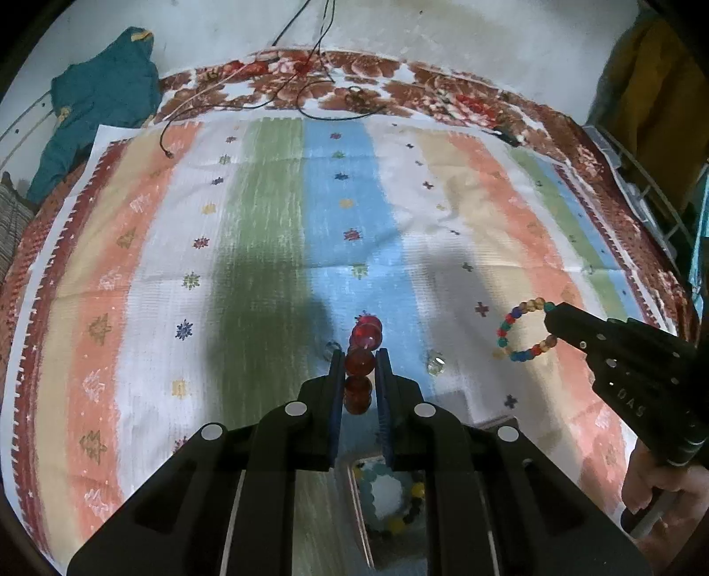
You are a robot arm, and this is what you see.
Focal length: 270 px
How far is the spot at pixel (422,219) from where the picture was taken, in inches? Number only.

14.0

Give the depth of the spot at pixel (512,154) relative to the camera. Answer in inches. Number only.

21.7

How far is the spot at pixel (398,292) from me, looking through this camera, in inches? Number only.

11.5

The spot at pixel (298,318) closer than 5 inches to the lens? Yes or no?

no

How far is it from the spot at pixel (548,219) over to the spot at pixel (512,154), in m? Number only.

0.235

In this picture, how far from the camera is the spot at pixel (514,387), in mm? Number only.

252

